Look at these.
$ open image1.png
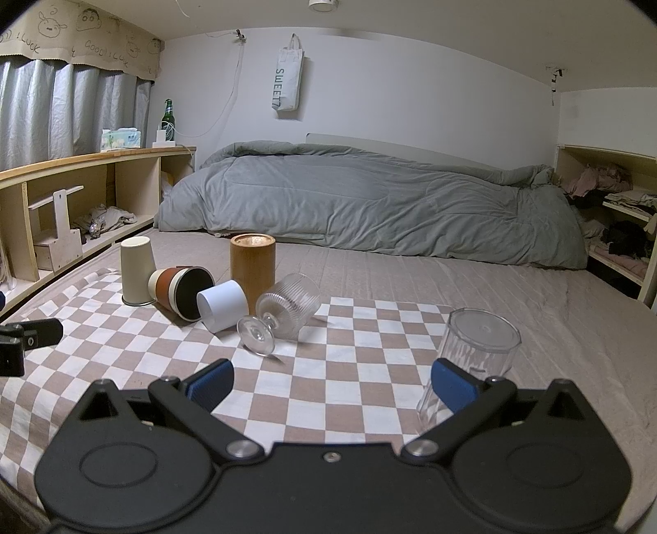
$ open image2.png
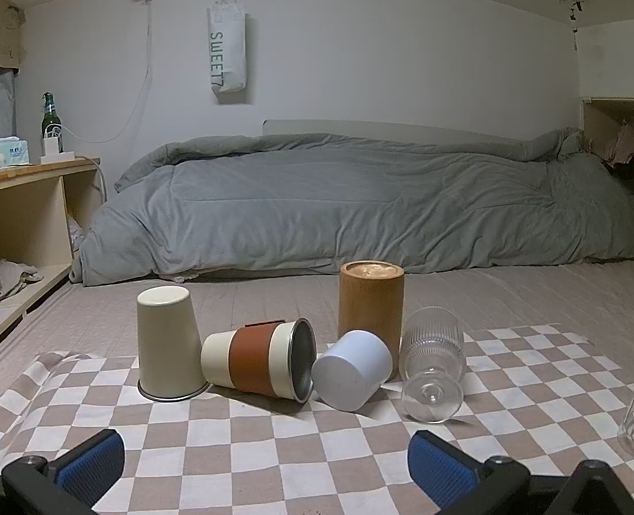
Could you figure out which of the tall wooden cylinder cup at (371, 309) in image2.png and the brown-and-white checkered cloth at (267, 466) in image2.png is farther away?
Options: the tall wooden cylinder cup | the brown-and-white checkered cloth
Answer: the tall wooden cylinder cup
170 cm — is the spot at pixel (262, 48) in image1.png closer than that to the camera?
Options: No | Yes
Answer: Yes
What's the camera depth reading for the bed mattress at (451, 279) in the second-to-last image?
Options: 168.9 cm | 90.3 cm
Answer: 90.3 cm
